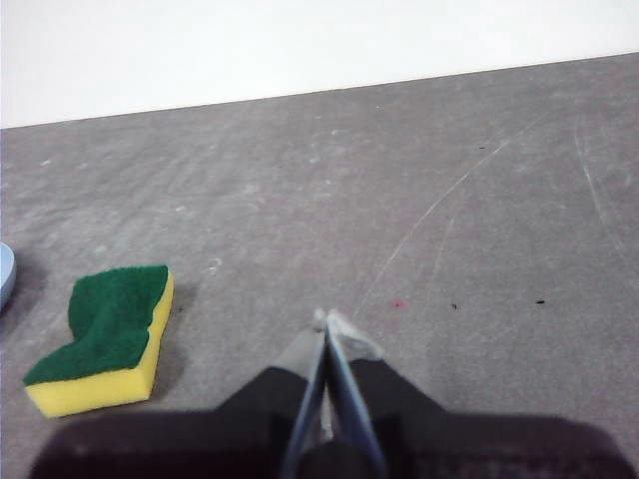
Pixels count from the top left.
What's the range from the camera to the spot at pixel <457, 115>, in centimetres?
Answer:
Around 57.7 cm.
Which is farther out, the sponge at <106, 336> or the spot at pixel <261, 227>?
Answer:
The spot at pixel <261, 227> sits farther back.
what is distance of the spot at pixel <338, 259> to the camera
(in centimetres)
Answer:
About 35.9 cm.
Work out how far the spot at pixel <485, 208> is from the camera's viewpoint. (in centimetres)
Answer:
Its depth is about 38.7 cm.
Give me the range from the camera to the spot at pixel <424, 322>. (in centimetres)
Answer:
The depth is 28.9 cm.
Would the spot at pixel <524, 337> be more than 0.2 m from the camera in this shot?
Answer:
yes
